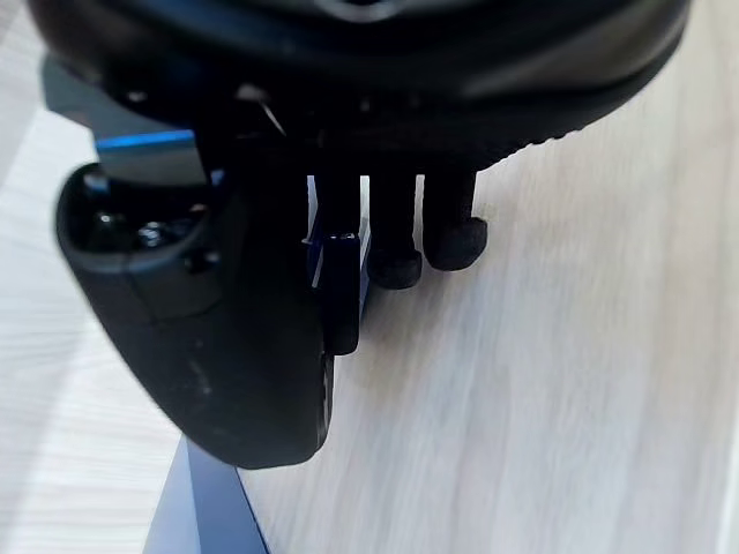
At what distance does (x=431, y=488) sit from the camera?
119 mm

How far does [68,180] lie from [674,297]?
12.5 cm

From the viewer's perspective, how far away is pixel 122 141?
4.5 cm

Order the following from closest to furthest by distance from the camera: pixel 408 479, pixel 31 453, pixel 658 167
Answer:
pixel 658 167 < pixel 408 479 < pixel 31 453

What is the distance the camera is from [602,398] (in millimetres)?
92

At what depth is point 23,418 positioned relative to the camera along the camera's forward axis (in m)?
0.274

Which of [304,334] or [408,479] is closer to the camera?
[304,334]

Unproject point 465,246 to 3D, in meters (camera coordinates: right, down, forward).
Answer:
(0.028, -0.010, 0.106)

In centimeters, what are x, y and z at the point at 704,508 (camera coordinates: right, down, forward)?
(7.1, 4.9, 7.3)

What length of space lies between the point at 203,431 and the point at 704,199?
127 mm

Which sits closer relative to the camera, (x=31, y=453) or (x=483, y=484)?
(x=483, y=484)

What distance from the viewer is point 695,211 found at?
3.42 inches

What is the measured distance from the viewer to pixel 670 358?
84mm

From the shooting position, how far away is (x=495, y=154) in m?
0.067

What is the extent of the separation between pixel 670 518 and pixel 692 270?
57mm

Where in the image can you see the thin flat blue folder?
[202, 508]

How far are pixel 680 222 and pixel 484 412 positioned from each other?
7.6 cm

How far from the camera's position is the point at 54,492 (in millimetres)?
282
